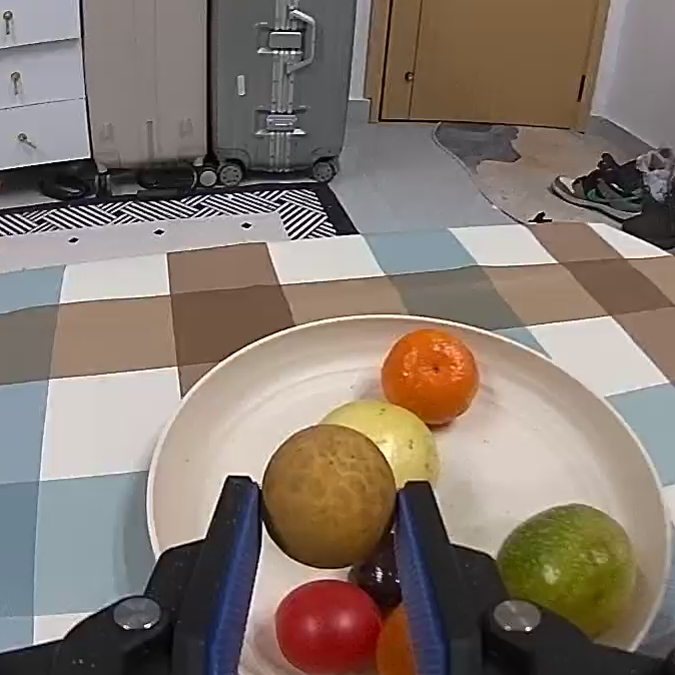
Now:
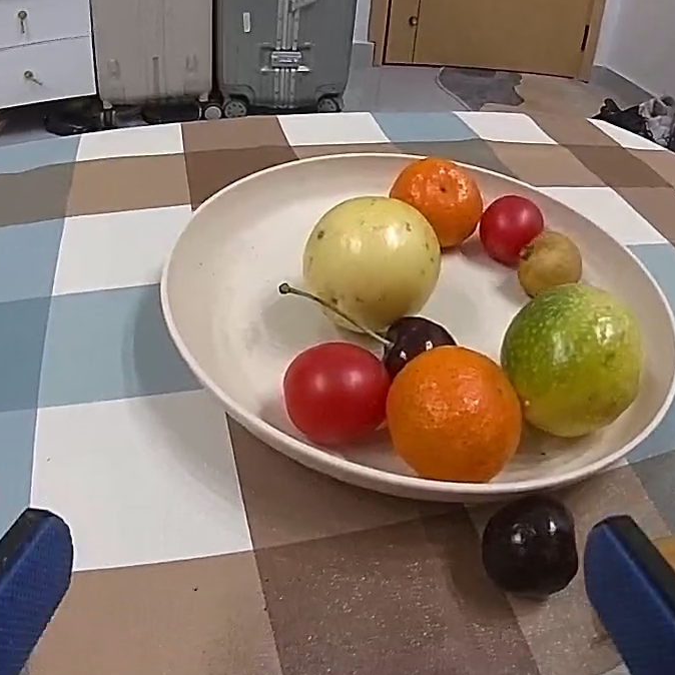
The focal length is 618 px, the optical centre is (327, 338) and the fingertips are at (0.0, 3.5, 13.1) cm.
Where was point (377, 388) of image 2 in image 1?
[367, 629]
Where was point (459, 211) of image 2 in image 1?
[453, 391]
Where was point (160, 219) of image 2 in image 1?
[147, 385]
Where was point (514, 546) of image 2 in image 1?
out of view
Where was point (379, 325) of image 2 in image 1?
[370, 545]
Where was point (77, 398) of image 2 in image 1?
[71, 605]
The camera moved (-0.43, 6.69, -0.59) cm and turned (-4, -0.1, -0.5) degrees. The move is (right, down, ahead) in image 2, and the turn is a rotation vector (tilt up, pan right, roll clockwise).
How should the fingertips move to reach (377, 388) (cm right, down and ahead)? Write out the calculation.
In image 1: (367, 629)
Lens distortion: too large to triangulate
Estimated depth ≈ 20.2 cm
Right of the camera = (x − centre x) × depth ÷ focal length = (377 − 327) × 20.2 ÷ 618 = 1.6 cm
Down from the camera = (y − centre y) × depth ÷ focal length = (388 − 338) × 20.2 ÷ 618 = 1.6 cm
Offset = (right, down, depth) − fingertips = (1.6, 1.6, 20.2) − (0.0, 3.5, 13.1) = (1.6, -1.9, 7.1) cm
Would closing now pinch that exact spot? no
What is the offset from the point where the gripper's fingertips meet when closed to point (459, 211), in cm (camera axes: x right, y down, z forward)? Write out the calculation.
In image 1: (453, 391)
Lens distortion: small
Corrected for the turn = (453, 391) rotated by (4, 0.1, 0.5) degrees = (453, 349)
Shift in y = 349 − 211 = 138 px
Pixels from centre = 349 − 338 = 11 px
Depth = (focal length × move down − pixels from centre × move ahead) ÷ shift = (618 × 6.69 − 11 × (-0.59)) ÷ 138 = (4134.42 − (-6.49)) ÷ 138 = 4140.91 ÷ 138 = 30.0 cm
Right of the camera ≈ 6.6 cm
Down from the camera ≈ -6.4 cm
Offset = (right, down, depth) − fingertips = (6.6, -6.4, 30.0) − (0.0, 3.5, 13.1) = (6.6, -9.9, 16.9) cm
Would closing now pinch that exact spot? no
